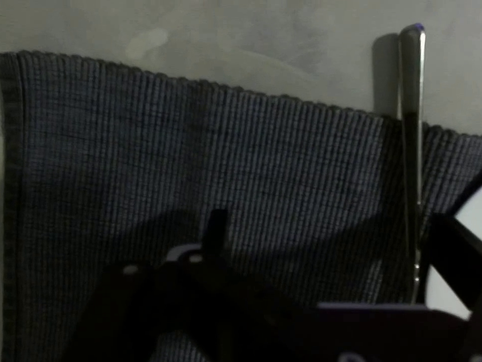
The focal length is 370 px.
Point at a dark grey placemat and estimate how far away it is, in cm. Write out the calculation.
Location: (141, 147)
Opposite edges: (5, 207), (402, 198)
Apparent size = sqrt((402 - 5)**2 + (207 - 198)**2) = 397 px
Real size ~ 20.0 cm
Distance from the camera = focal length * real size / apparent size = 370 * 20.0 / 397 = 18.6 cm
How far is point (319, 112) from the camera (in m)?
0.170
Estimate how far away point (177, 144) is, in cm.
17.8
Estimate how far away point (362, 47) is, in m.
0.166
